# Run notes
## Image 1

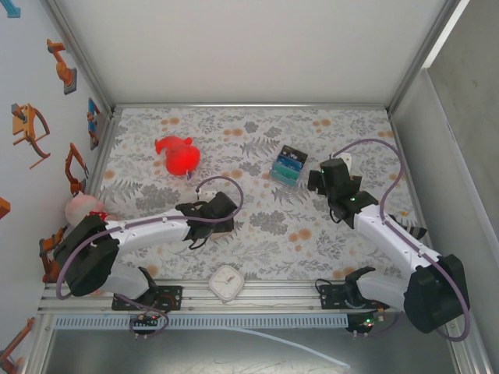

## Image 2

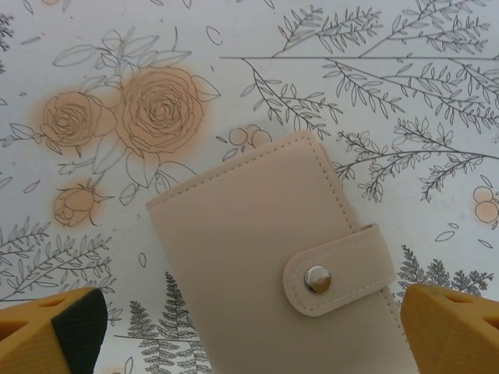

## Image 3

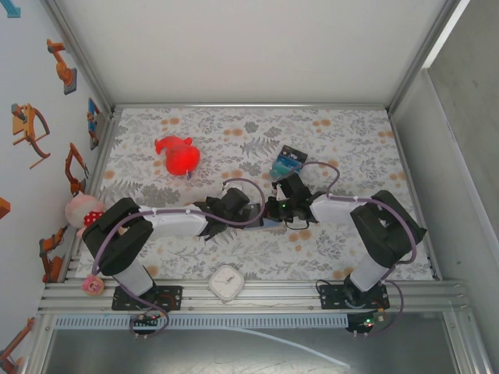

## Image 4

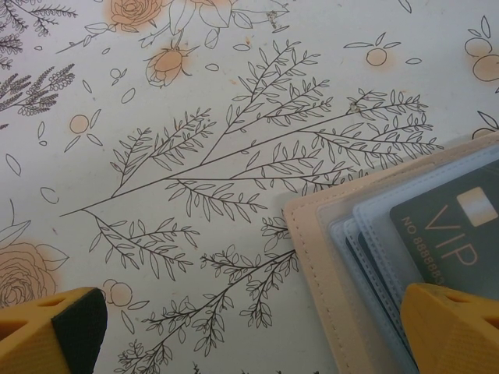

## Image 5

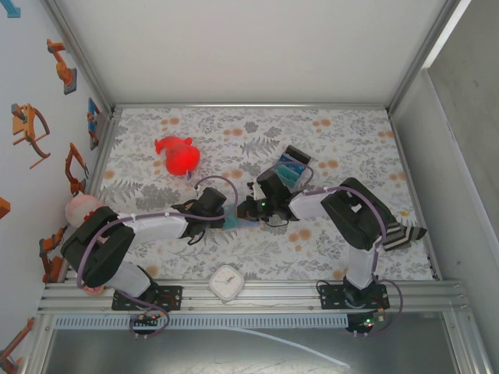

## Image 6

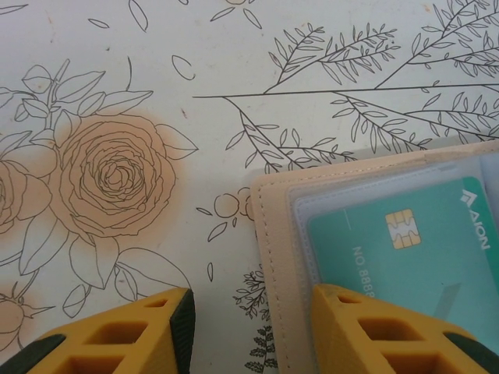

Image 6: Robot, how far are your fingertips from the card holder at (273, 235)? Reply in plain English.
Straight-line range from the fingertips to the card holder at (273, 235): 0.9 inches.
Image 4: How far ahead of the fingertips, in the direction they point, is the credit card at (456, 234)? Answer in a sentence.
Moving straight along its axis, the tool tip reaches the level of the credit card at (456, 234) after 0.5 inches.
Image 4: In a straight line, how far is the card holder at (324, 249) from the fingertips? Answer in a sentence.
The gap between the jaw tips and the card holder at (324, 249) is about 1.4 inches.
